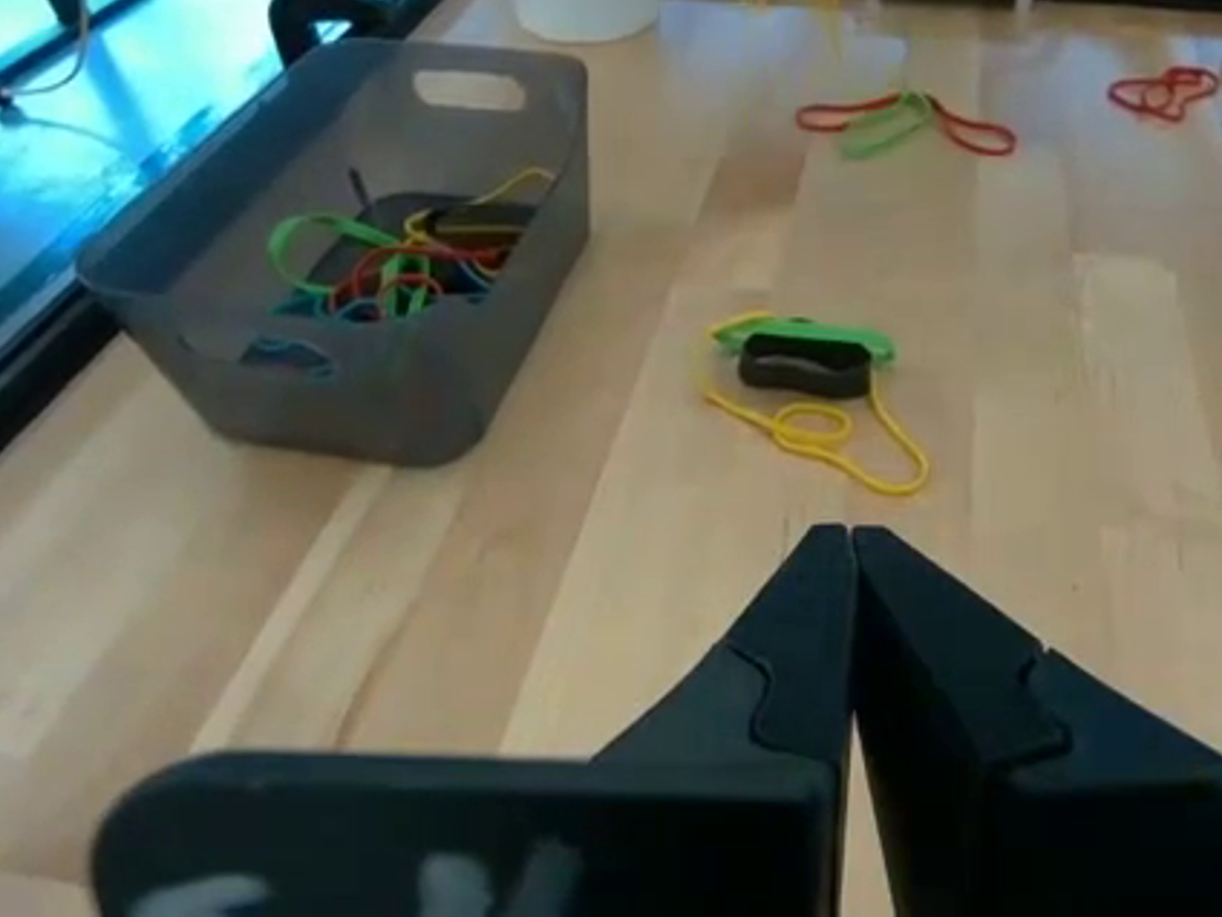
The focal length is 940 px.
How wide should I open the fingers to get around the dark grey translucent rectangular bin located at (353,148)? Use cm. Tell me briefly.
It's about 21.6 cm across.

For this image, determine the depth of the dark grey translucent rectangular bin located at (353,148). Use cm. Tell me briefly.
Approximately 46.8 cm.

